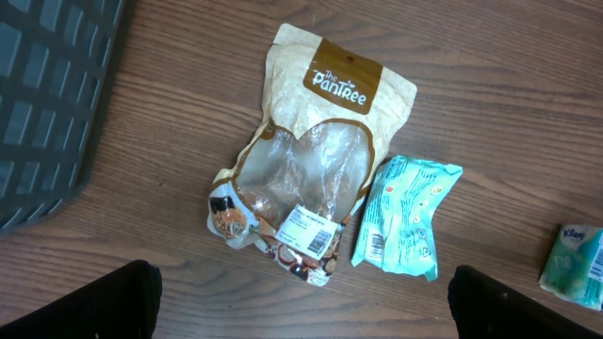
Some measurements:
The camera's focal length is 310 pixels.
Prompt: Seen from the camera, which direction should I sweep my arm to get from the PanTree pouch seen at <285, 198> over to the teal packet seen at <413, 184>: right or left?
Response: right

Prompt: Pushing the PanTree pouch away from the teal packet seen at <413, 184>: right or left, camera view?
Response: left

